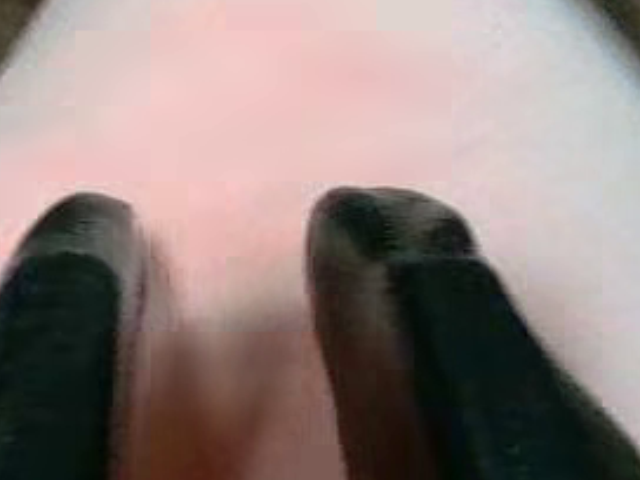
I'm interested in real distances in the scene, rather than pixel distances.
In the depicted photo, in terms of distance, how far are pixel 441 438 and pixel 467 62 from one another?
106 millimetres

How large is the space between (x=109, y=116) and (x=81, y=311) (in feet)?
0.257

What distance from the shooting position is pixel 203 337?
110 mm

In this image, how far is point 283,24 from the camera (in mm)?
162

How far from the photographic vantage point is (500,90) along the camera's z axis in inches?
6.33

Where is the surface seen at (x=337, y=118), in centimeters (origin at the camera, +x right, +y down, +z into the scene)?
(0.2, -1.9, 15.0)

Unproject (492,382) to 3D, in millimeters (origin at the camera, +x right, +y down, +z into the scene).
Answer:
(11, 9, 70)

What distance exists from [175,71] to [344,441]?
8.3 centimetres

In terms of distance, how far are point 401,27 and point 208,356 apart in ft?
0.262

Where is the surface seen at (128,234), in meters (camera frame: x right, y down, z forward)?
(-0.019, -0.001, 0.092)

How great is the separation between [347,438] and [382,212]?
0.067 ft

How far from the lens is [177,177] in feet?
0.452

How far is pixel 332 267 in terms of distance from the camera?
0.304 feet

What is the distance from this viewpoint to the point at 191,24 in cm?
16.2

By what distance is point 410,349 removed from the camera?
73 millimetres

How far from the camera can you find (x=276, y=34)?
0.528ft

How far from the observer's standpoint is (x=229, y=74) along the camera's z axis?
0.505 feet
